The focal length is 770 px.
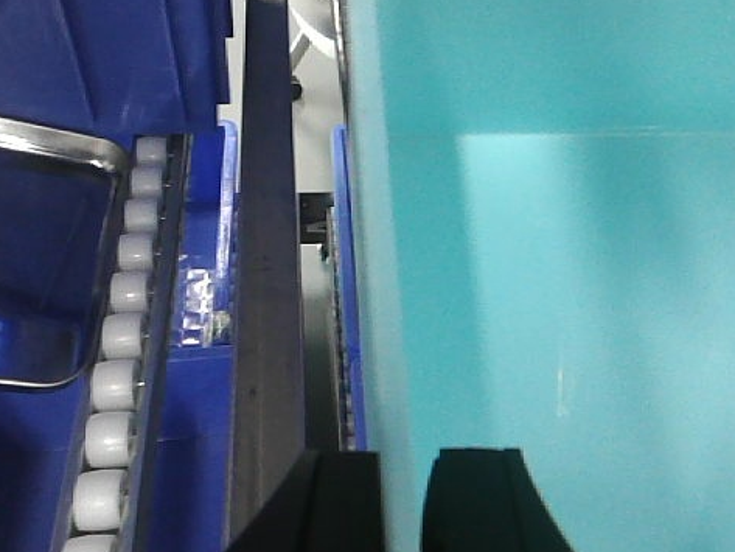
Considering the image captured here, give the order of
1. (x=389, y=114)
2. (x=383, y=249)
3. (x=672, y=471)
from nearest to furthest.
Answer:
1. (x=383, y=249)
2. (x=672, y=471)
3. (x=389, y=114)

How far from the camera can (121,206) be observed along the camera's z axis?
562mm

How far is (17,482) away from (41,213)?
1.602ft

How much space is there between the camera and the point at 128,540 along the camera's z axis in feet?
1.270

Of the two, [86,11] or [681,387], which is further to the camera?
[86,11]

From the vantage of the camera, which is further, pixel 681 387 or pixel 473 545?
pixel 681 387

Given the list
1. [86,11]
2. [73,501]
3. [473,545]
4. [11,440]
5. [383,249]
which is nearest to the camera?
[473,545]

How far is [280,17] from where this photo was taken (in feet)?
2.007

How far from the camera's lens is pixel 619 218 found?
21.6 cm

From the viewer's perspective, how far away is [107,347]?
0.466 m

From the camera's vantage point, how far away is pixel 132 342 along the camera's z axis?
18.41 inches

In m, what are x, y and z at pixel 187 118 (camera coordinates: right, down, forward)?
(-0.141, -0.123, 0.609)

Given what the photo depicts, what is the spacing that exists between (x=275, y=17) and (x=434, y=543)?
0.588 metres

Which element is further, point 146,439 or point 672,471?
point 146,439

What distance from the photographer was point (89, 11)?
0.526 metres

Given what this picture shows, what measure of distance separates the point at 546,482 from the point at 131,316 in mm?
341

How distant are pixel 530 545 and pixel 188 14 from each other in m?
0.530

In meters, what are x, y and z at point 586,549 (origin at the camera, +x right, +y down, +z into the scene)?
(0.055, 0.069, 0.192)

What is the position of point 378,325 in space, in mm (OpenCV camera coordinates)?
(2, 9, 137)

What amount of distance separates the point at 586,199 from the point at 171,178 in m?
0.429

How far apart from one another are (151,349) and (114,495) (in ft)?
0.335

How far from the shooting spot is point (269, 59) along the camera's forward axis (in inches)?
24.37

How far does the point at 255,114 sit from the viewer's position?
58.2cm
